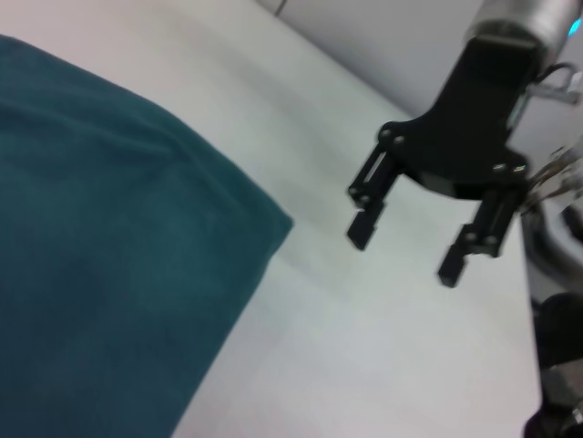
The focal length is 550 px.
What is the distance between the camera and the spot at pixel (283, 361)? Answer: around 34.2 cm
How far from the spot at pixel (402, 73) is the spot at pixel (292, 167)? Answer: around 31.8 cm
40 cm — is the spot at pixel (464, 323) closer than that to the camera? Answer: nope
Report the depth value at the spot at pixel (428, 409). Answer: around 38.0 cm
